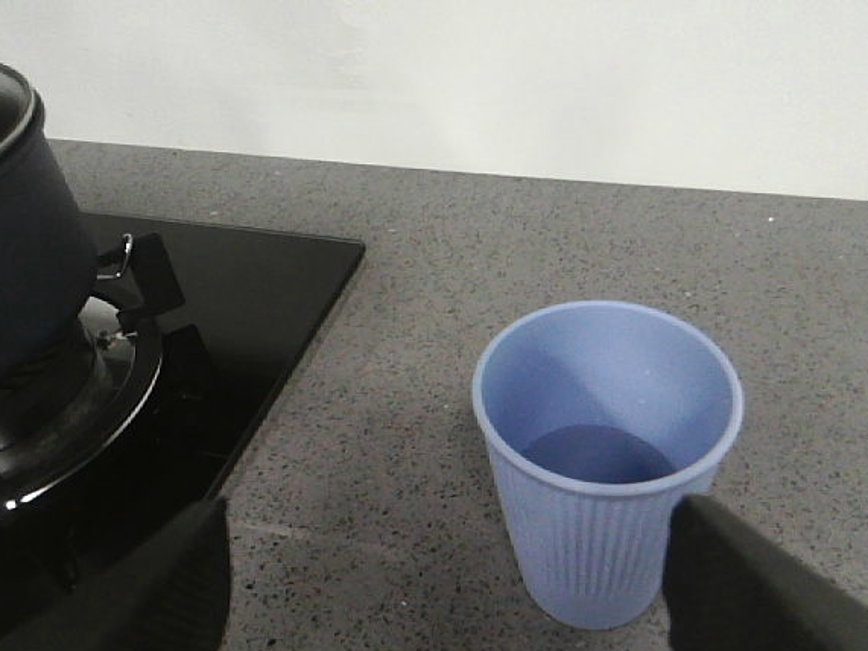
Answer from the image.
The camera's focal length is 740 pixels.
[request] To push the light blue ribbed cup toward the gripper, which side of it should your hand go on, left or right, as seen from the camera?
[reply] right
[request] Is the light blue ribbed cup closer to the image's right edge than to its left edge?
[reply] yes
